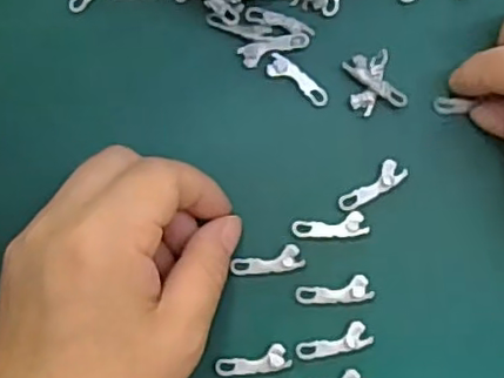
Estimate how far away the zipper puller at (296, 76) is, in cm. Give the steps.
Endpoints: (268, 63), (328, 102)
True span ≈ 2.9 cm
Apparent span = √((328 - 268)² + (102 - 63)²) = 72 px
Focal length ≈ 720 px
Distance = focal length · true span / apparent span = 720 · 2.9 / 72 = 29.0 cm
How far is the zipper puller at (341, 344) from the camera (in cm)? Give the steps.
Endpoints: (297, 357), (366, 329)
True span ≈ 2.9 cm
Apparent span = √((366 - 297)² + (357 - 329)²) = 74 px
Distance = focal length · true span / apparent span = 720 · 2.9 / 74 = 28.2 cm
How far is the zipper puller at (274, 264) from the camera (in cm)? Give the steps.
Endpoints: (230, 272), (300, 253)
True span ≈ 2.8 cm
Apparent span = √((300 - 230)² + (272 - 253)²) = 73 px
Distance = focal length · true span / apparent span = 720 · 2.8 / 73 = 27.6 cm
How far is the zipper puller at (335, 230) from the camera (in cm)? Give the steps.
Endpoints: (291, 232), (365, 220)
True span ≈ 2.9 cm
Apparent span = √((365 - 291)² + (232 - 220)²) = 75 px
Distance = focal length · true span / apparent span = 720 · 2.9 / 75 = 27.8 cm
